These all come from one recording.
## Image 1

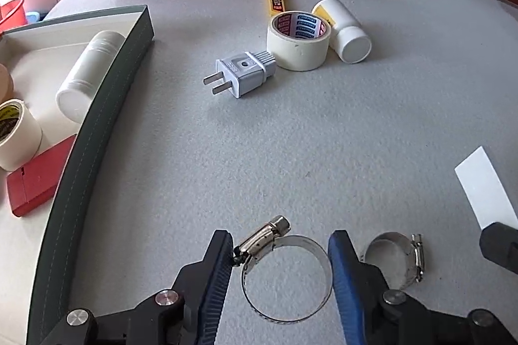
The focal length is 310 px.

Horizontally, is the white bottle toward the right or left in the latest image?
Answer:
right
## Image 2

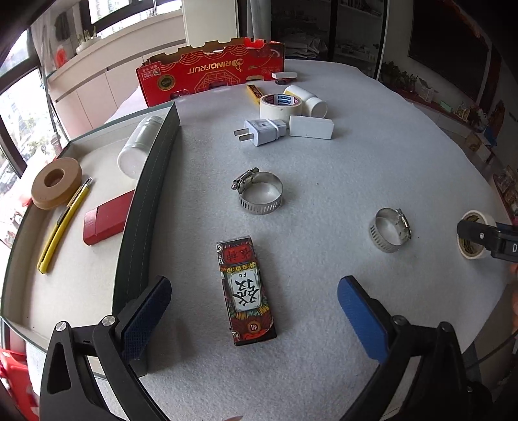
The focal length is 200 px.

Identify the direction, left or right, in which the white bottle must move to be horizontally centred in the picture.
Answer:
right
